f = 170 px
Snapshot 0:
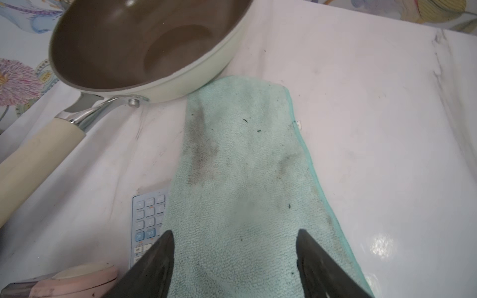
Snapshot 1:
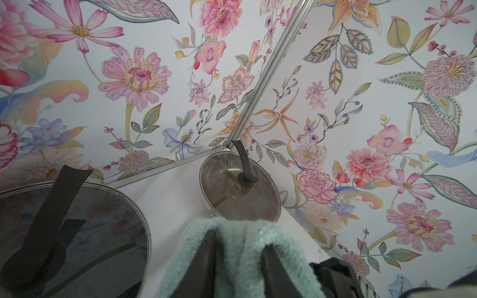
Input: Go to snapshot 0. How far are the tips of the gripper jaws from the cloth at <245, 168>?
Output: approx. 11.6 cm
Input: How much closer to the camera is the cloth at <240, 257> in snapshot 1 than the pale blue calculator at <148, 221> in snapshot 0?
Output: 10.3 cm
